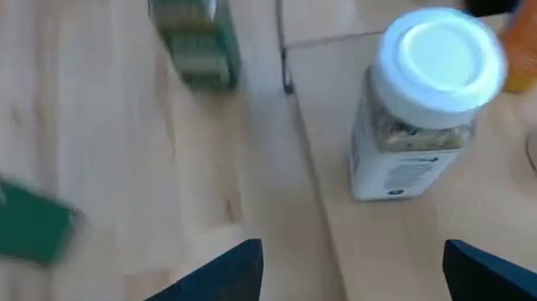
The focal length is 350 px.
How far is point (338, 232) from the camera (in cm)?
20.9
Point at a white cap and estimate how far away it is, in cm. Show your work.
Location: (441, 63)
Edges: (379, 50), (501, 87)
Apparent size = sqrt((501 - 379)^2 + (87 - 50)^2) = 127 px
Real size ≈ 4.4 cm
Distance from the camera = focal length * real size / apparent size = 350 * 4.4 / 127 = 12.1 cm
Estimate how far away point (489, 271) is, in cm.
8.2
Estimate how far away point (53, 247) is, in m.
0.22
